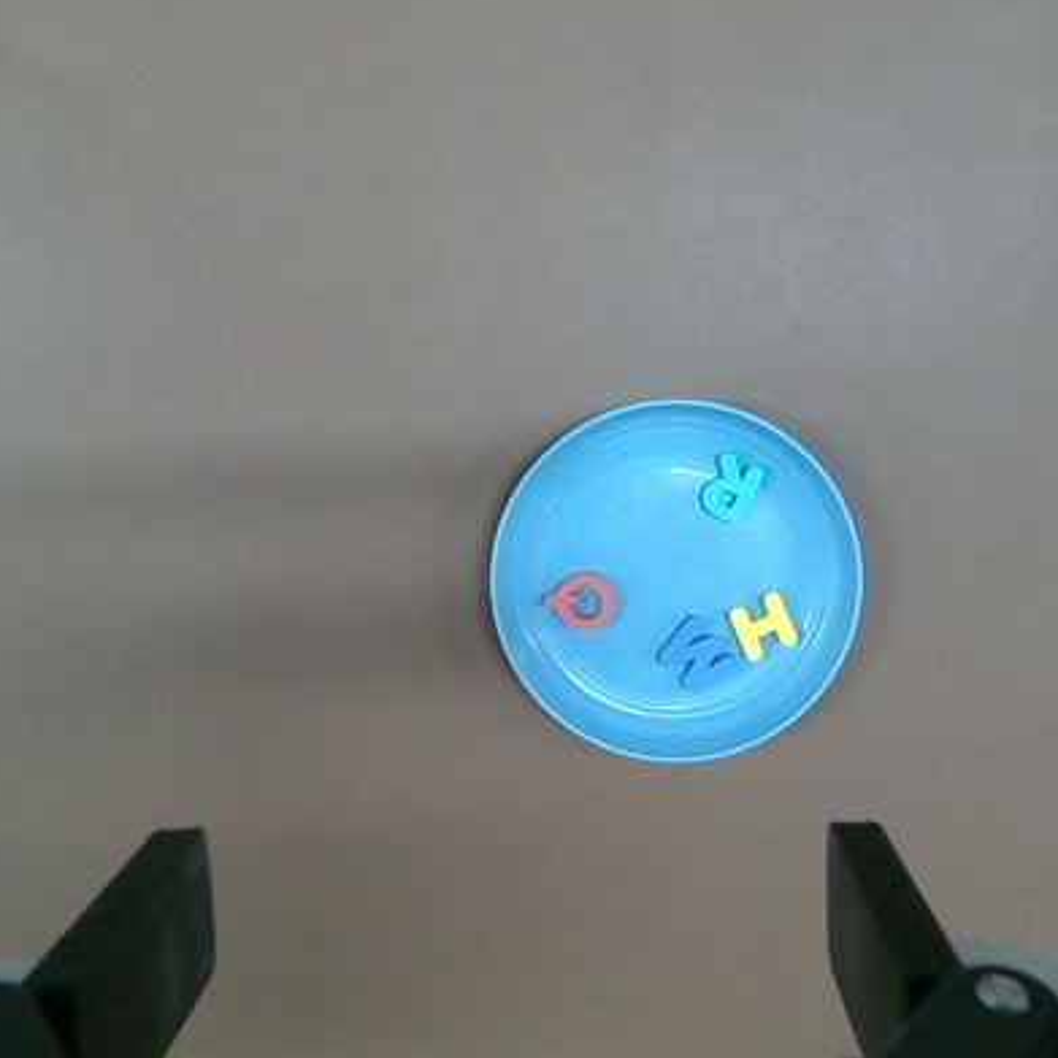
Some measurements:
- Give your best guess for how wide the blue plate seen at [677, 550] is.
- 197 mm
